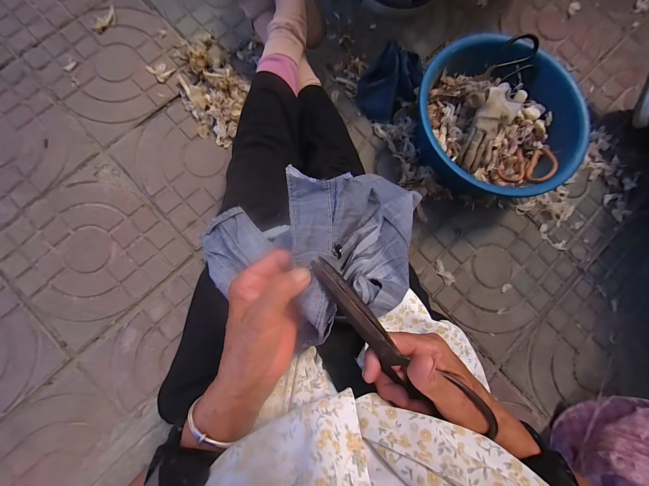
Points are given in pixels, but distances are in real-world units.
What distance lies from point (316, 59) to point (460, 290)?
0.639m

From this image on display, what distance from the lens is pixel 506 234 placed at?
24.61 inches

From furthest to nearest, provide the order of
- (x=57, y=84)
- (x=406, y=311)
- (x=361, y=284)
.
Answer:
(x=57, y=84) → (x=406, y=311) → (x=361, y=284)

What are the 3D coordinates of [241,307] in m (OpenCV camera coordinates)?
(-0.066, 0.051, 0.221)

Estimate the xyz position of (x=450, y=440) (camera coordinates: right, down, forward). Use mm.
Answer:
(90, 141, 196)

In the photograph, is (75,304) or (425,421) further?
(75,304)

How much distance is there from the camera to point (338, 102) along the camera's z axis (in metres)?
0.657

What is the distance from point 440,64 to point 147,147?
0.650m

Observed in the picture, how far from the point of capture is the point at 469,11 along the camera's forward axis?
0.710m

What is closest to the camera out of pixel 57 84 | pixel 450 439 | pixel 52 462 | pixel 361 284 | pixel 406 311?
pixel 450 439

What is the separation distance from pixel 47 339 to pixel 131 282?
19.5 centimetres

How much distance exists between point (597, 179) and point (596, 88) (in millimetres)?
247

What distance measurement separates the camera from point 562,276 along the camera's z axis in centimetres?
61.2

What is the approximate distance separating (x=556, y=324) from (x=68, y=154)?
3.689 feet

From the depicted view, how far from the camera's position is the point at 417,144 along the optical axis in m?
0.623

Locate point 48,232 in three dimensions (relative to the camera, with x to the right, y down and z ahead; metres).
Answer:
(-0.583, -0.022, 0.584)

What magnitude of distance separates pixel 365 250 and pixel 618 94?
86.4 centimetres

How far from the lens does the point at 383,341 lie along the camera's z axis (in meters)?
0.227

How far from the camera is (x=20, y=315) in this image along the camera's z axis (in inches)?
21.99

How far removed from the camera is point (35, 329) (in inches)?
21.94

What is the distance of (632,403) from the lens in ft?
1.555

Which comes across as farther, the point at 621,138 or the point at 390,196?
the point at 621,138

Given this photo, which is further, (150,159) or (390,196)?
(150,159)
